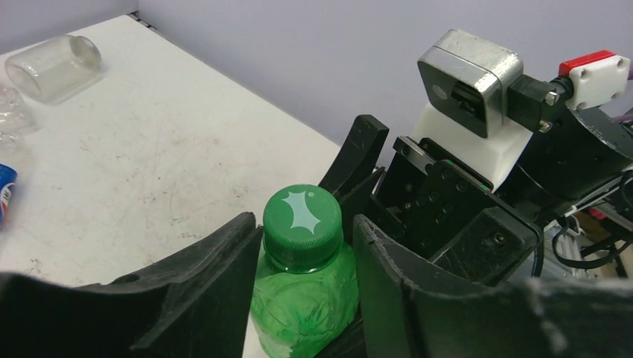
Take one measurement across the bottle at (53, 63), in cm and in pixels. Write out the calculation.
True size: about 9.4 cm
Endpoints: (44, 41), (66, 93)
Size in the image = sqrt((66 - 44)^2 + (93 - 41)^2) = 56 px
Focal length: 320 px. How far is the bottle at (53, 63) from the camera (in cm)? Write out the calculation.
Distance = focal length * true size / size in the image = 320 * 9.4 / 56 = 53.7 cm
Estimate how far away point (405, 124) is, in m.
0.705
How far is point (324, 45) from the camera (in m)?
0.662
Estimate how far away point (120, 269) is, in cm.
42.7
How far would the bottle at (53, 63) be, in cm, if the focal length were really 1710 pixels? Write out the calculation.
Distance = focal length * true size / size in the image = 1710 * 9.4 / 56 = 287.0 cm
